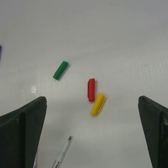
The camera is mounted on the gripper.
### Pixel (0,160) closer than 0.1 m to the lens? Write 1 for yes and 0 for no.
1

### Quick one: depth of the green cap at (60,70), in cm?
32.6 cm

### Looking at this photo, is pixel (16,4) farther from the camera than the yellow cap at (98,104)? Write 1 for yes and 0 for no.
1

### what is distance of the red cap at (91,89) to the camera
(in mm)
294 mm

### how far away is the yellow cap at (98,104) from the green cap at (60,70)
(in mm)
105 mm

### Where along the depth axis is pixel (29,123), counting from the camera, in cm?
11.3 cm

